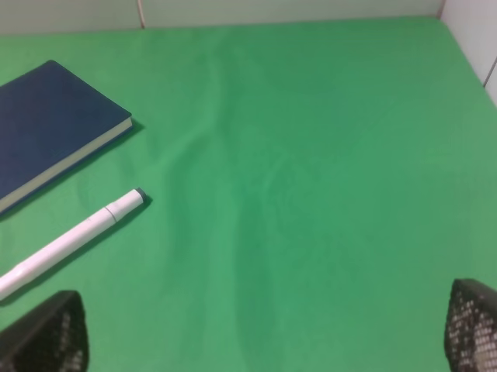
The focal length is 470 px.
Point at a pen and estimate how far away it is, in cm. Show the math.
Pixel: (70, 237)
Edges: (63, 234), (74, 250)
Size in pixels = √((74 − 63)² + (250 − 234)²) = 19 px
Real size ≈ 1.7 cm
Distance = focal length × real size / size in pixels = 470 × 1.7 / 19 = 42.1 cm
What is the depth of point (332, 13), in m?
0.649
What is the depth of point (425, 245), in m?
0.402
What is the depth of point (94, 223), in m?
0.417
